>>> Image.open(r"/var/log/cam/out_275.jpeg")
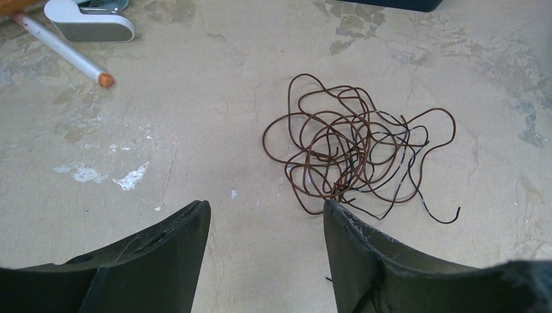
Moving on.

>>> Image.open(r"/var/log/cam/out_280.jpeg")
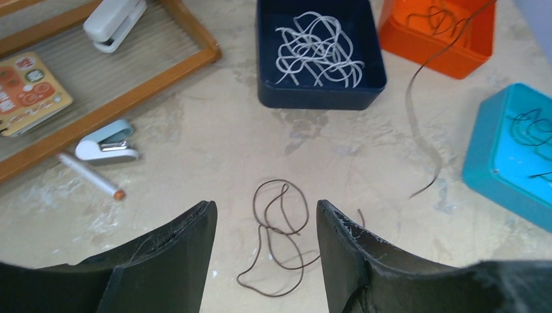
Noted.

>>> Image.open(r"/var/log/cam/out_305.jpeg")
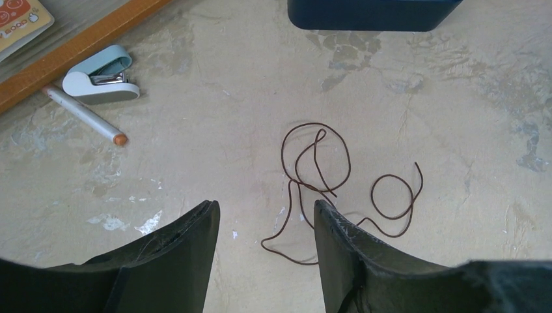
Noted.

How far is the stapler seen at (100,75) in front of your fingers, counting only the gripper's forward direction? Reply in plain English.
Roughly 6.7in ahead of the tips.
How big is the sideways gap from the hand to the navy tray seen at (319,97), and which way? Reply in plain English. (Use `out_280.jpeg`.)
Roughly 2.5in to the right.
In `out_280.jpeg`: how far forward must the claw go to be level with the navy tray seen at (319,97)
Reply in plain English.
Close to 10.0in.
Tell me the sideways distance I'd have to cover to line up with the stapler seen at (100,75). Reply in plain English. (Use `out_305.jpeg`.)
6.9in to the left, roughly.
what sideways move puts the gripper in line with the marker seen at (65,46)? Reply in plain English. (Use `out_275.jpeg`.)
Close to 7.2in to the left.
